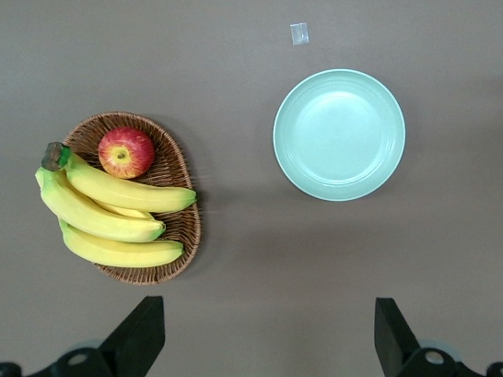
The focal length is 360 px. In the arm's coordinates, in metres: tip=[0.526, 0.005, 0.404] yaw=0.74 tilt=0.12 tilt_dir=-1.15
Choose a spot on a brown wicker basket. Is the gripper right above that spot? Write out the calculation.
Brown wicker basket: pixel (168, 170)
Going straight down, the gripper lands at: (295, 158)
Offset right in the picture ~ -0.203 m
Offset up in the picture ~ -0.018 m
Picture right, in the arm's axes = (cos(yaw), sin(yaw)) = (cos(0.74), sin(0.74)) = (0.738, 0.674)
Picture up, in the arm's axes = (-sin(yaw), cos(yaw)) = (-0.674, 0.738)
Move = offset right * picture right + offset up * picture up = -0.203 * (0.738, 0.674) + (-0.018) * (-0.674, 0.738) = (-0.138, -0.150) m
Goal = tip + move = (0.526, 0.005) + (-0.138, -0.150) = (0.388, -0.145) m
Length of the move = sqrt((-0.138)**2 + (-0.150)**2) = 0.204 m
Lined up (within 0.02 m)? 0.204 >= 0.02, so no
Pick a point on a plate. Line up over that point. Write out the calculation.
Plate: pixel (340, 122)
Going straight down, the gripper lands at: (295, 158)
Offset right in the picture ~ 0.070 m
Offset up in the picture ~ 0.054 m
Picture right, in the arm's axes = (cos(yaw), sin(yaw)) = (cos(0.74), sin(0.74)) = (0.738, 0.674)
Picture up, in the arm's axes = (-sin(yaw), cos(yaw)) = (-0.674, 0.738)
Move = offset right * picture right + offset up * picture up = 0.070 * (0.738, 0.674) + 0.054 * (-0.674, 0.738) = (0.015, 0.087) m
Goal = tip + move = (0.526, 0.005) + (0.015, 0.087) = (0.541, 0.092) m
Length of the move = sqrt(0.015**2 + 0.087**2) = 0.088 m
Already lined up (within 0.02 m)? 0.088 >= 0.02, so no
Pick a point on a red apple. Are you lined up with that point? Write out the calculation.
Red apple: pixel (125, 149)
Going straight down, the gripper lands at: (295, 158)
Offset right in the picture ~ -0.238 m
Offset up in the picture ~ 0.026 m
Picture right, in the arm's axes = (cos(yaw), sin(yaw)) = (cos(0.74), sin(0.74)) = (0.738, 0.674)
Picture up, in the arm's axes = (-sin(yaw), cos(yaw)) = (-0.674, 0.738)
Move = offset right * picture right + offset up * picture up = -0.238 * (0.738, 0.674) + 0.026 * (-0.674, 0.738) = (-0.193, -0.141) m
Goal = tip + move = (0.526, 0.005) + (-0.193, -0.141) = (0.333, -0.136) m
Length of the move = sqrt((-0.193)**2 + (-0.141)**2) = 0.239 m
Lined up (within 0.02 m)? 0.239 >= 0.02, so no
